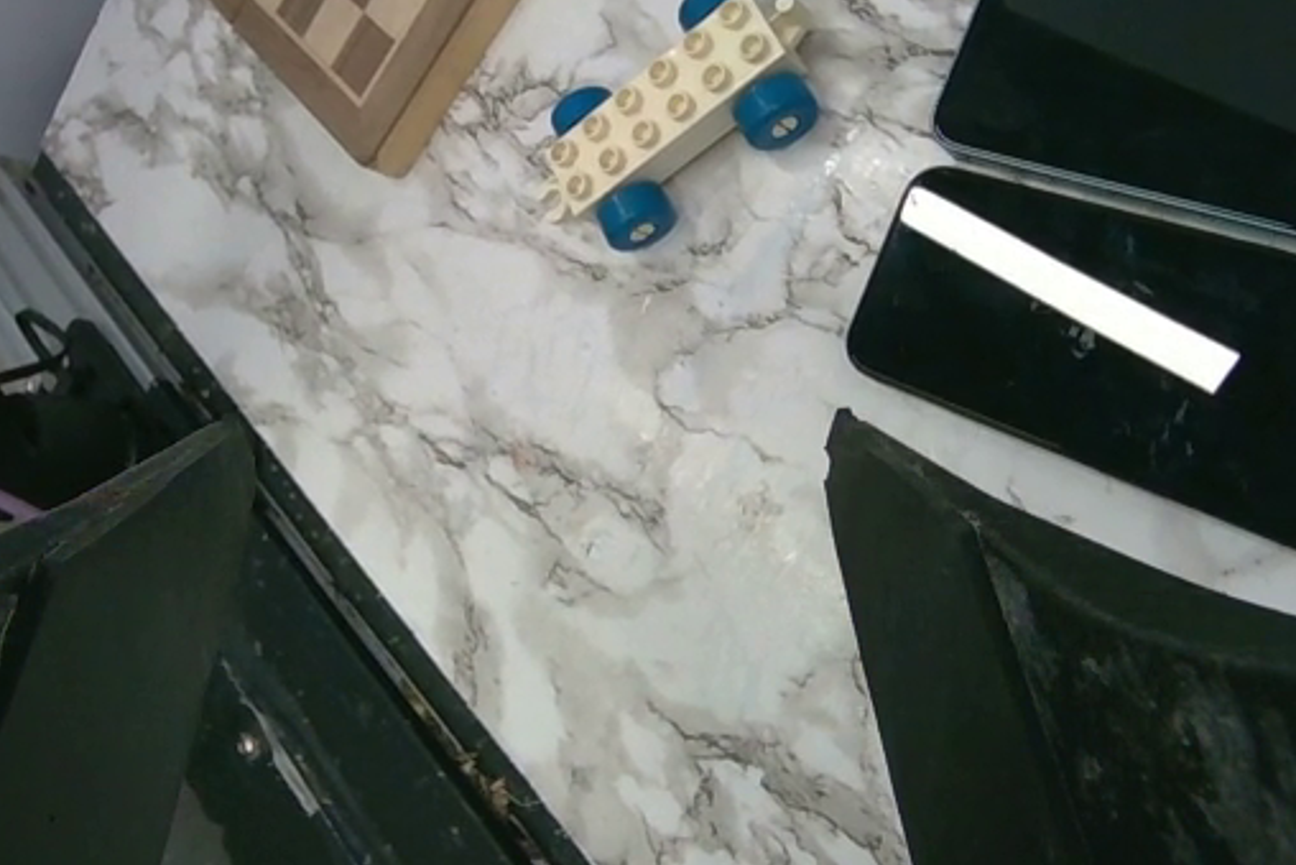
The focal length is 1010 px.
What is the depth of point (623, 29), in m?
0.41
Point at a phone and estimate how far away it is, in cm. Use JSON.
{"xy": [1197, 366], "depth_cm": 26.6}
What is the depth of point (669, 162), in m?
0.36
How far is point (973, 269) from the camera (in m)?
0.30
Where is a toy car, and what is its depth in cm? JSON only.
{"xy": [728, 75], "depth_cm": 33.9}
